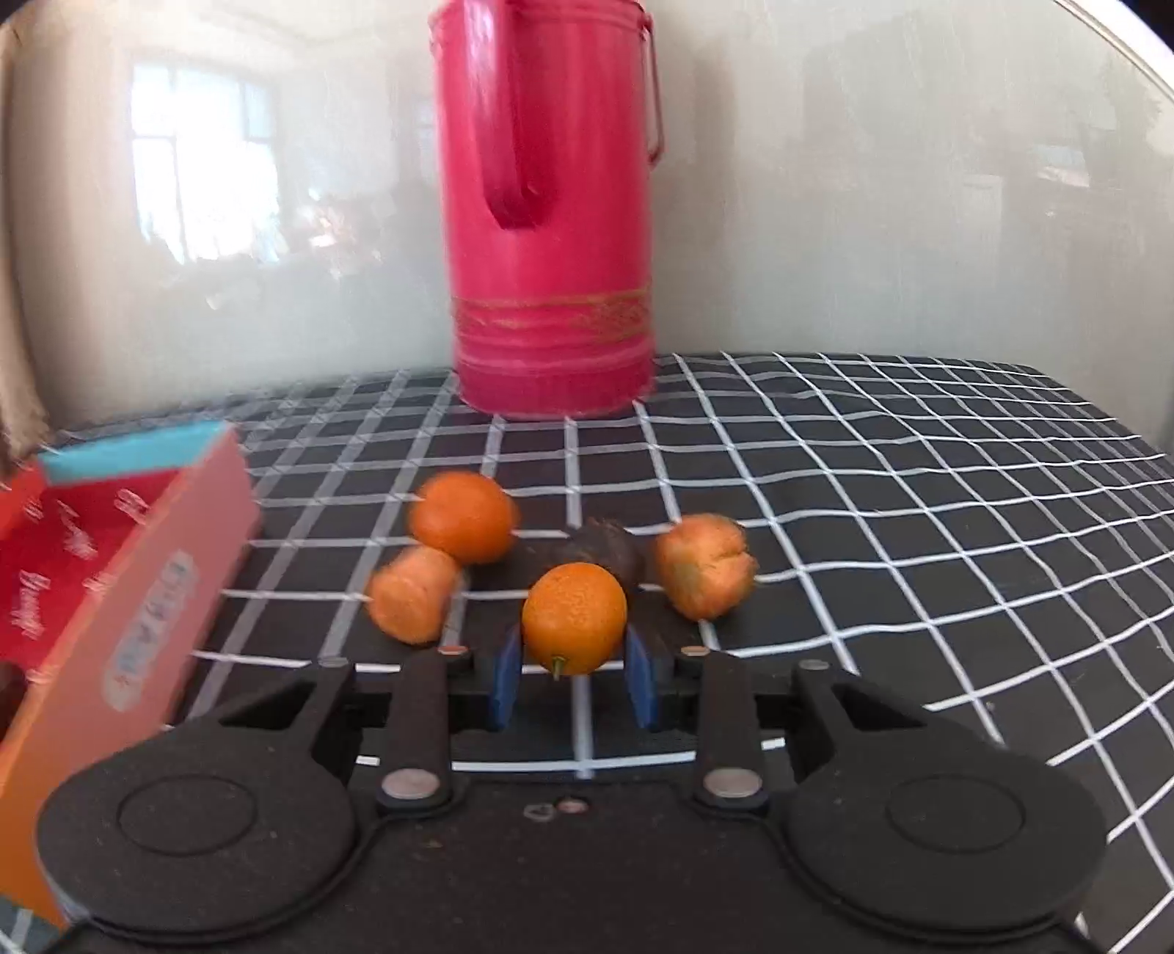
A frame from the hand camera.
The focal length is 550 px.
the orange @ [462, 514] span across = 4.2 centimetres.
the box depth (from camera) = 15.9 centimetres.
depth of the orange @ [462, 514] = 20.3 centimetres.
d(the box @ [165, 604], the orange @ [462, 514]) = 12.4 centimetres.
